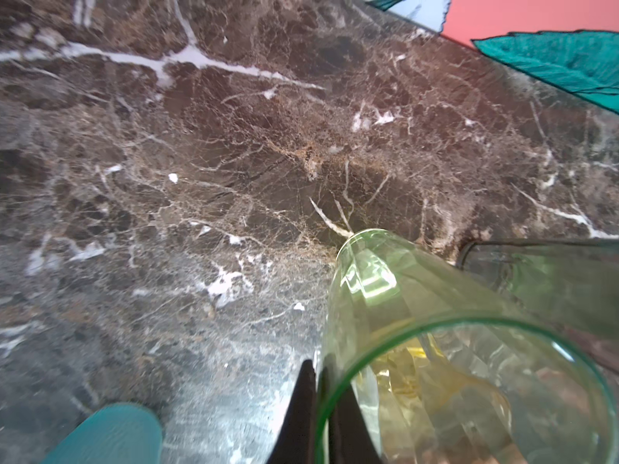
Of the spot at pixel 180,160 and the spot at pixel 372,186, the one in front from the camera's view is the spot at pixel 180,160.
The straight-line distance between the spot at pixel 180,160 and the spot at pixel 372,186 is 15.8 centimetres.
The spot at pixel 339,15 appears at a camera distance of 21.8 centimetres.
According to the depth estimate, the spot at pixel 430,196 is 25.0 centimetres from the camera.
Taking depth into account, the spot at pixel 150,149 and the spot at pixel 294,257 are 13.0 centimetres apart.
